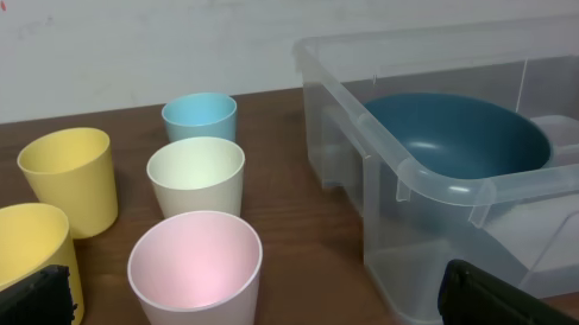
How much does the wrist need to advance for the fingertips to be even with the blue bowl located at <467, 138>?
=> 28.3 cm
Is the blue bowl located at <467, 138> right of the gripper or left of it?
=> Right
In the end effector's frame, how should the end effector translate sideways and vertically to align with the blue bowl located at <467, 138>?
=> Right: 22.3 cm, then down: 9.1 cm
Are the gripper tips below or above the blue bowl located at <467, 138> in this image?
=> Below
